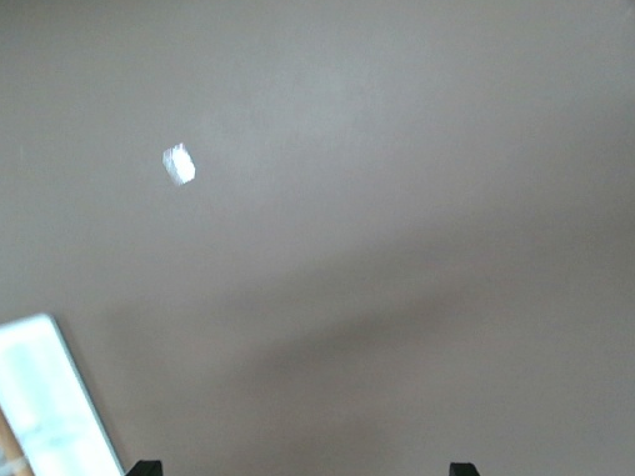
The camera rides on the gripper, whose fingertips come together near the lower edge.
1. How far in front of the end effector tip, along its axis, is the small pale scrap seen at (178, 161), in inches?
Around 14.2 in
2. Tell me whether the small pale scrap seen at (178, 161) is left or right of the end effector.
Left
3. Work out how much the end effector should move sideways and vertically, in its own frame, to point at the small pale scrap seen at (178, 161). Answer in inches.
Left: 6.3 in, up: 6.5 in
